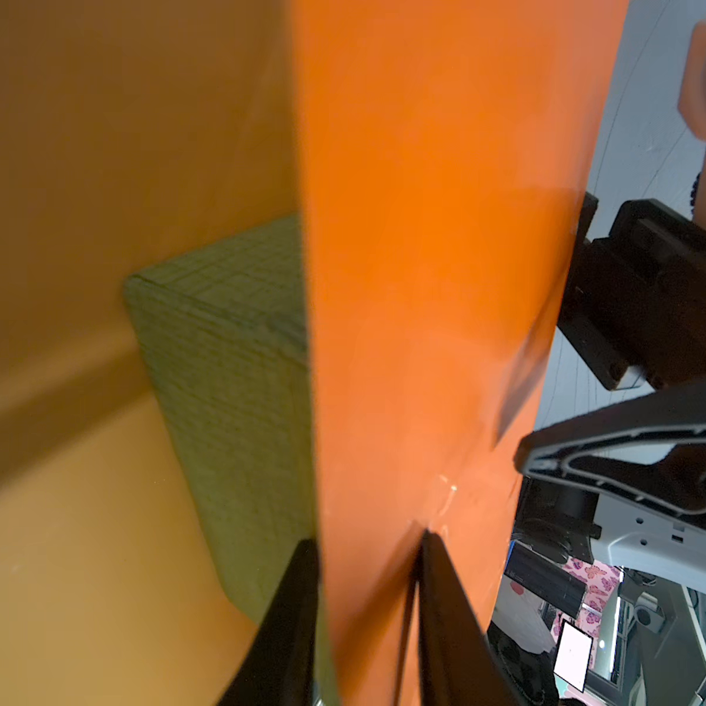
Report the horizontal and vertical correction that brings the gripper in line with the orange sheet seen at (450,96). I need it in cm. Leave out the unit. Positive means right and up.
(+1.0, +9.2)
